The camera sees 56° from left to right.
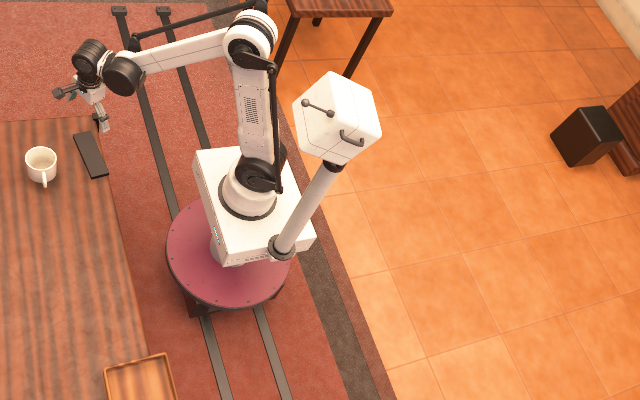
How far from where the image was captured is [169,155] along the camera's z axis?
264.3cm

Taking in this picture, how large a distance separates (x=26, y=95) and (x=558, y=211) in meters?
2.722

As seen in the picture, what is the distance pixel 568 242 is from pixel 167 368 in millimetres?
2325

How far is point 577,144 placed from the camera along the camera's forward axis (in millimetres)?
3451

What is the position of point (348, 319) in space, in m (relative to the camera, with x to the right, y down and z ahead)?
(0.119, 0.501, 2.527)

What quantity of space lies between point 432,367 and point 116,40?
2091 mm

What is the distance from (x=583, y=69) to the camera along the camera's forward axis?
4.133 meters

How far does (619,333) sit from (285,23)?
2.396 metres

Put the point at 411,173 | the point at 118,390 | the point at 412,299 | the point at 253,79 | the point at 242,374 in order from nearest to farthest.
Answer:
1. the point at 253,79
2. the point at 118,390
3. the point at 242,374
4. the point at 412,299
5. the point at 411,173

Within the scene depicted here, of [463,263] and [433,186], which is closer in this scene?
[463,263]

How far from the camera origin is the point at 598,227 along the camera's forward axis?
11.044ft

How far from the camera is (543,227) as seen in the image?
3224 mm

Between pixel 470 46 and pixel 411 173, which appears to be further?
pixel 470 46

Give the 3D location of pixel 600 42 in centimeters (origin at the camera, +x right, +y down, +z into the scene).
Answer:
(204.2, -114.6, 438.9)

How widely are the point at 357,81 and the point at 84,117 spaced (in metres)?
1.643

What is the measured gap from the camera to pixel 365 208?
9.494ft

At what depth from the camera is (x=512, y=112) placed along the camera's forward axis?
11.937 feet

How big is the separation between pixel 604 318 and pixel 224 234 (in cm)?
216.0

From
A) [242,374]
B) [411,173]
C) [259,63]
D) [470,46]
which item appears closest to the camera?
[259,63]

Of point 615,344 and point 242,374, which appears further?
point 615,344

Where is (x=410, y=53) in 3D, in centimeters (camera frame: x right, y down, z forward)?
(54.1, -87.6, 360.7)

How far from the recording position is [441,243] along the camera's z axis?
9.636ft

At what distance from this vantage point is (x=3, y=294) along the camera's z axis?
1717 millimetres
